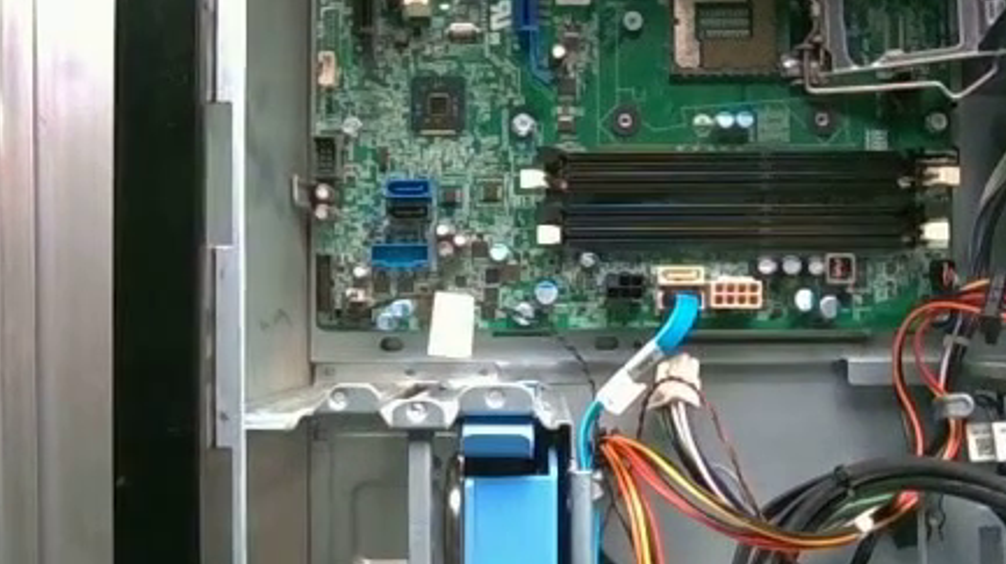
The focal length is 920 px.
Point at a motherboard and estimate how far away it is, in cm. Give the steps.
Position in the image: (651, 10)
Opposite edges: (317, 34), (981, 34)
Size in the image = 981 - 317 = 664 px
Real size ≈ 24.8 cm
Distance = focal length × real size / size in the image = 920 × 24.8 / 664 = 34.4 cm
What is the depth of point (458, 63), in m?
0.358
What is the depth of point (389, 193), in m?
0.350
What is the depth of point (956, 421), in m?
0.328
